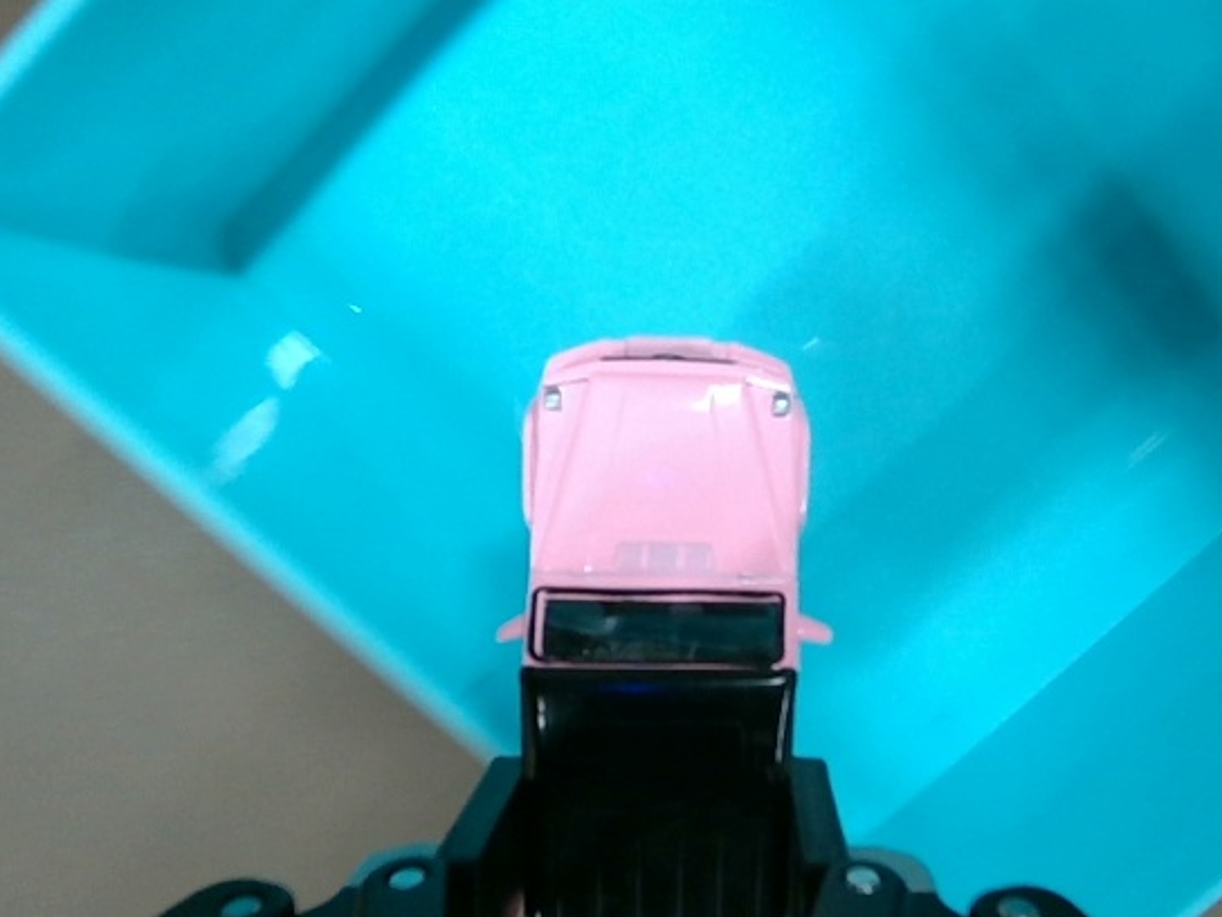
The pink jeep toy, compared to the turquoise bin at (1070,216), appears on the left side in the image.
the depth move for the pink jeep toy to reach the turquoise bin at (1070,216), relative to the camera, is farther
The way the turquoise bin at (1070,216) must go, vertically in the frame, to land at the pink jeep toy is down.
